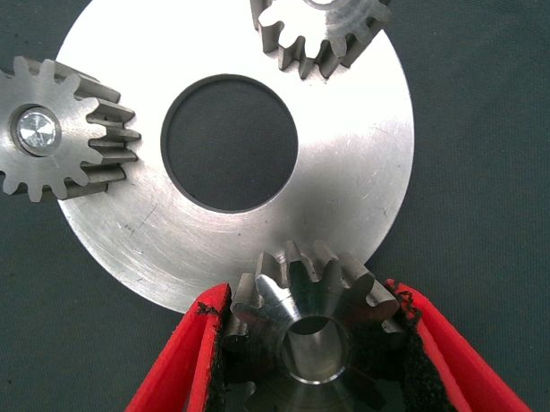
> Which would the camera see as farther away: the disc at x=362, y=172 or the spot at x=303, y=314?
The disc at x=362, y=172.
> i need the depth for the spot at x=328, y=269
0.079 m.
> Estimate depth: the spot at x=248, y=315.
0.076 m.
